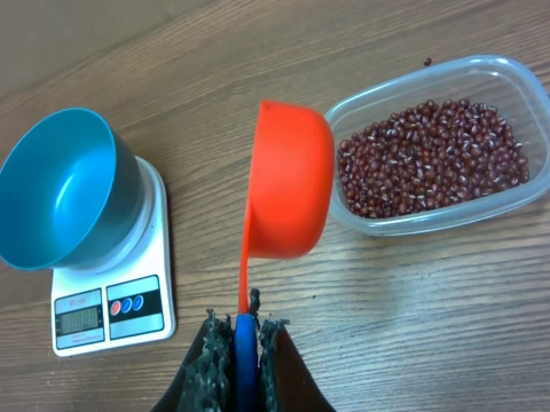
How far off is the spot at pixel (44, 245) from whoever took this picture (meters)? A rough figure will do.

I'd say 0.39 m.

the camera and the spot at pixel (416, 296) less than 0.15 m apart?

No.

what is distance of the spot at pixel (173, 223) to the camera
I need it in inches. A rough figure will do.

Roughly 16 in from the viewpoint.

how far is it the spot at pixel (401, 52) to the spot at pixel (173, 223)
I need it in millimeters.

About 303 mm.

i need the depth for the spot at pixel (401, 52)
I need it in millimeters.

The spot at pixel (401, 52) sits about 387 mm away.

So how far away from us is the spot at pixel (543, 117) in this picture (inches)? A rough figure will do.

It's roughly 10 in from the lens.

